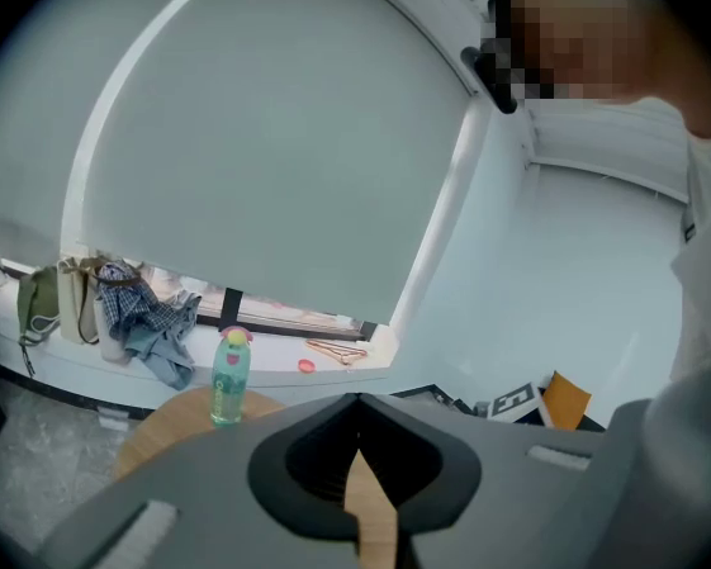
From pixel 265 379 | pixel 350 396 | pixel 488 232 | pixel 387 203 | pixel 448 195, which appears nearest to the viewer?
pixel 350 396

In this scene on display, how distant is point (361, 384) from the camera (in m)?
1.07

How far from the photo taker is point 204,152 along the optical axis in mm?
522

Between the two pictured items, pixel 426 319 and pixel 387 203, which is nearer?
pixel 387 203

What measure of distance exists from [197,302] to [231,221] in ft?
1.26

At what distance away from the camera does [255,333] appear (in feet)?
2.99

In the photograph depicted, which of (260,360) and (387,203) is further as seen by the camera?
(387,203)

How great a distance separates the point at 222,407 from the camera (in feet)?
1.05

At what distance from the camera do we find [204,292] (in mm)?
815

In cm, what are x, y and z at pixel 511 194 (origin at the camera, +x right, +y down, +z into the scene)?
(140.5, -84.6, 137.9)

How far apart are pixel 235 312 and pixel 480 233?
1.62m

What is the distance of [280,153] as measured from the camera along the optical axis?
26.10 inches

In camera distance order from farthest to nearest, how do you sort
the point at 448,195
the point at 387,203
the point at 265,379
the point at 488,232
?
the point at 488,232
the point at 448,195
the point at 387,203
the point at 265,379

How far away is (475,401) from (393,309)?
138.7 centimetres

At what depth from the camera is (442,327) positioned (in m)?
1.36

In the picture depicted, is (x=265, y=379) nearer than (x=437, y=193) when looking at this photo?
Yes

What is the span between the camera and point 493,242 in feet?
4.61

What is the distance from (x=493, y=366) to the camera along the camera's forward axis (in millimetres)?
1471

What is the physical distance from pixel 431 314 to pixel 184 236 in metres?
1.37

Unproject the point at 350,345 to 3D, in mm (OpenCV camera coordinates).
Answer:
(-34, 407, 1235)

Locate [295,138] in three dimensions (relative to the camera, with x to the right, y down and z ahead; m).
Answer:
(-0.241, -0.599, 0.668)

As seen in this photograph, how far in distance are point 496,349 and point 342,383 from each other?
1488 millimetres

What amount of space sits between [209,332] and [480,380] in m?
2.17
